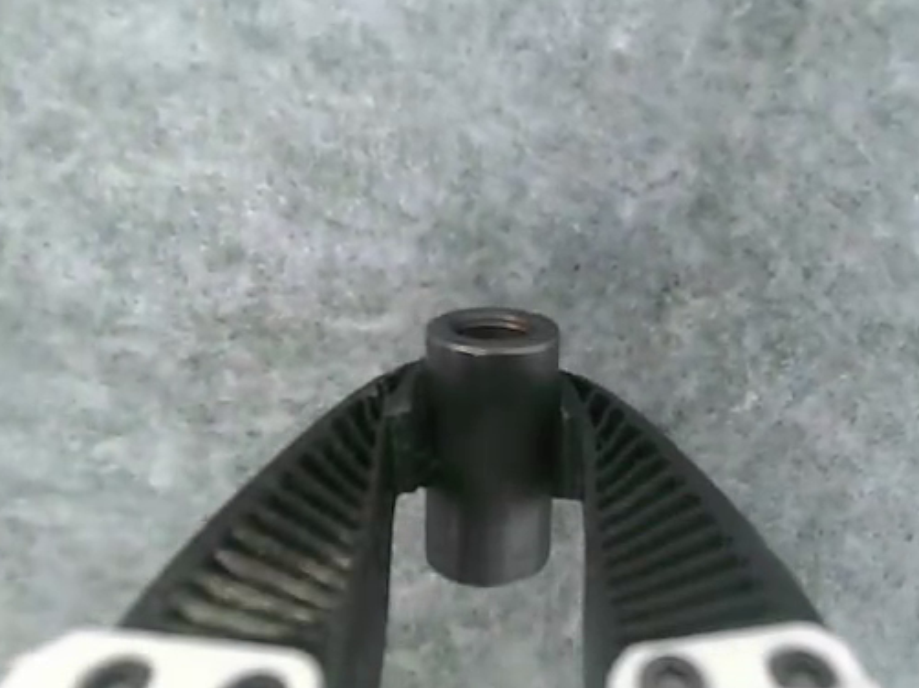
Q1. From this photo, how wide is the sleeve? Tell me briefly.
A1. The true width of the sleeve is 1.9 centimeters.

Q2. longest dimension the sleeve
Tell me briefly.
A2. The longest visible dimension of the sleeve is 4.0 centimeters.

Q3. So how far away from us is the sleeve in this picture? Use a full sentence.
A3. As far as I can tell, the sleeve is 11.5 centimeters from the camera.

